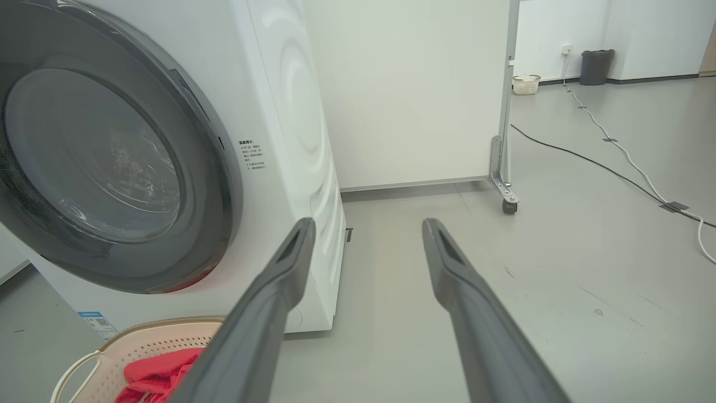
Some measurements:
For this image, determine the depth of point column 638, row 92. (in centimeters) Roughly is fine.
Roughly 198 cm from the viewpoint.
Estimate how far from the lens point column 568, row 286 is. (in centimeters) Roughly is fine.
Estimated at 65 cm.
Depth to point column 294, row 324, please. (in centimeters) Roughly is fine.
Approximately 59 cm.
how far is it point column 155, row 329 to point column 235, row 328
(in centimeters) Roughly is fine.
Looks like 63 cm.
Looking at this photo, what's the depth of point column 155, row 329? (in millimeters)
Roughly 537 mm from the viewpoint.
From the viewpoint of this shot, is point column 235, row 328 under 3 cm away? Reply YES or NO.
NO
